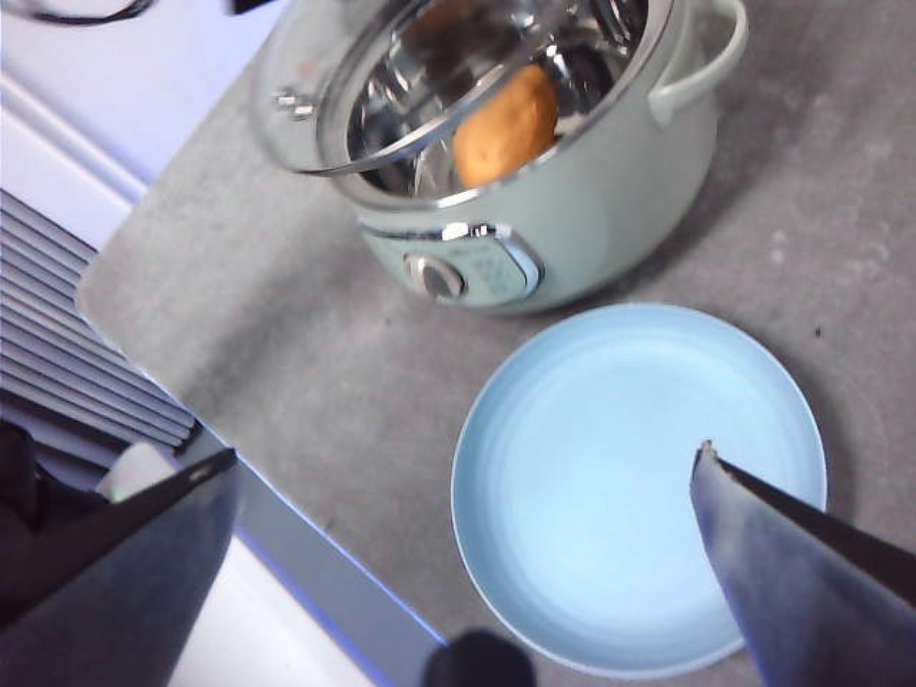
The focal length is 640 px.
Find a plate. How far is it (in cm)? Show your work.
Pixel: (639, 485)
Opposite edges: (533, 649), (729, 324)
Size in pixels = √((729 − 533)² + (649 − 324)²) = 380 px
True size ≈ 20.2 cm
Depth = focal length × true size / size in pixels = 640 × 20.2 / 380 = 34.0 cm
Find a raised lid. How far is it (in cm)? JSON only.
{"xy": [430, 86], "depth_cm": 44.2}
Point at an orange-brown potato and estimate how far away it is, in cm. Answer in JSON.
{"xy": [503, 128], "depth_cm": 40.0}
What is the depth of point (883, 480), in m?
0.311
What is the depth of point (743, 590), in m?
0.113
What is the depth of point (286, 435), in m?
0.509
